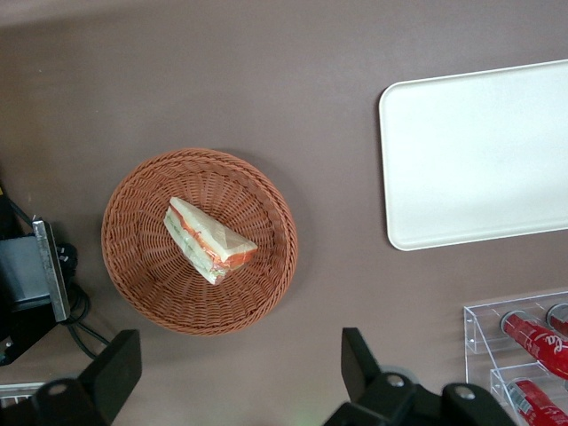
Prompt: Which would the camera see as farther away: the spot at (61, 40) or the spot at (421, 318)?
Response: The spot at (421, 318).

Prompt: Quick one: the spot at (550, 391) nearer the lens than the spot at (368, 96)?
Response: nope

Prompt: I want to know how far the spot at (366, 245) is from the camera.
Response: 579 mm.

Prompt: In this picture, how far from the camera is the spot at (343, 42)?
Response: About 504 mm from the camera.

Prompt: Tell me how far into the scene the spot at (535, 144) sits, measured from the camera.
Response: Its depth is about 542 mm.

